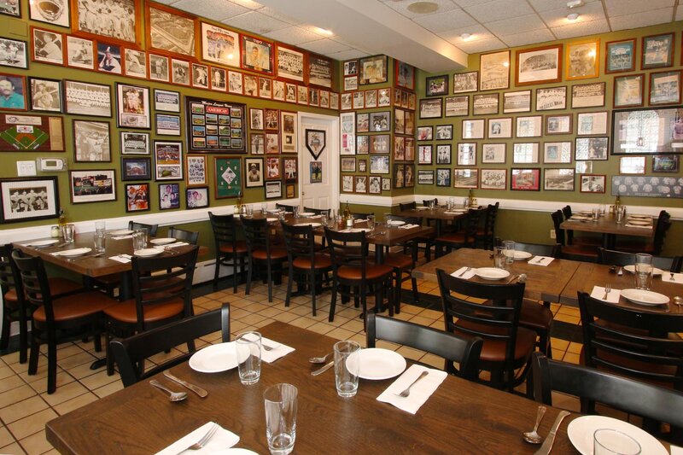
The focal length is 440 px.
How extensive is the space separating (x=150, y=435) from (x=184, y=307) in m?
2.10

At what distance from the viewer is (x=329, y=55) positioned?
7.09 meters

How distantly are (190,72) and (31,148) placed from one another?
1.99 metres

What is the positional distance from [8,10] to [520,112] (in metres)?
6.34

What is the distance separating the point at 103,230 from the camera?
3.62m

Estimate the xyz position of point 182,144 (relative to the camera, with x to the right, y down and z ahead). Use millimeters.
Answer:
(-1913, -995, 5262)

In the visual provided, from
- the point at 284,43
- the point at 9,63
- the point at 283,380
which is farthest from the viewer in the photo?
the point at 284,43

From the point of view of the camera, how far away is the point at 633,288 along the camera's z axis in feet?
8.11

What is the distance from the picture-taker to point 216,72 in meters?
5.54

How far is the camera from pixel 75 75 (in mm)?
4258

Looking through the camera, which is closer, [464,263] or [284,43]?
[464,263]

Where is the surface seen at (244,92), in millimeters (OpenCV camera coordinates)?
(-1307, -1819, 5906)

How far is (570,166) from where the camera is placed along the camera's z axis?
642 centimetres

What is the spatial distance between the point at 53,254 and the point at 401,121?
5462mm

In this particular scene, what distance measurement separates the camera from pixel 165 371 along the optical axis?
5.03 ft

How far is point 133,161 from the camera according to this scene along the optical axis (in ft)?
15.7

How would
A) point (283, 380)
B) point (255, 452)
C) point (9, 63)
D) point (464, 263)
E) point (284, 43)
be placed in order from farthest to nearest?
1. point (284, 43)
2. point (9, 63)
3. point (464, 263)
4. point (283, 380)
5. point (255, 452)

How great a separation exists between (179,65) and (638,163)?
19.9ft

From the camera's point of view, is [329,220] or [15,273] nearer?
[15,273]

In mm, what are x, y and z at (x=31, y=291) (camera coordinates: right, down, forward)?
(-2101, 433, 2965)

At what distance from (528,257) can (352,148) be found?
4.81 metres

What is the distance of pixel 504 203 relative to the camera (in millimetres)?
7004

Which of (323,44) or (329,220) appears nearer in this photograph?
(329,220)
